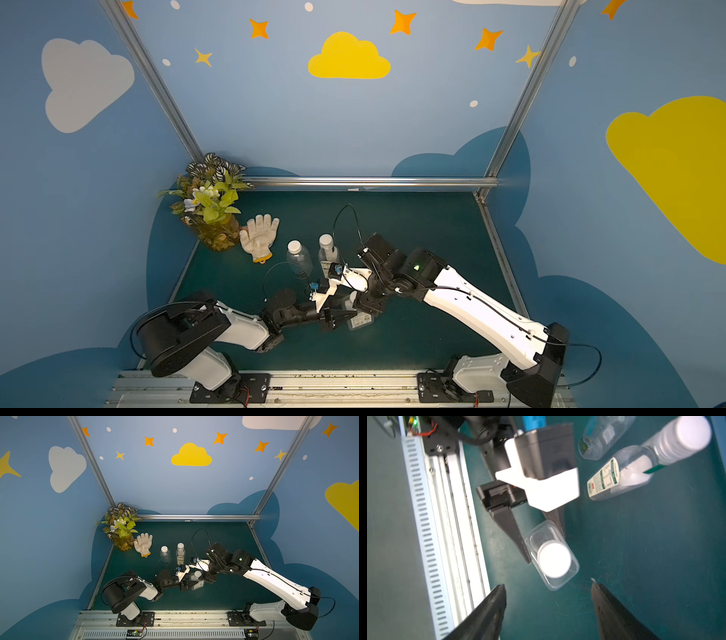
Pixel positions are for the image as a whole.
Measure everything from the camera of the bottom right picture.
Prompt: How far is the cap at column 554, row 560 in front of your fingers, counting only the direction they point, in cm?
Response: Approx. 4.5cm.

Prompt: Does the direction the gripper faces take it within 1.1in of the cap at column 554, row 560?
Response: yes

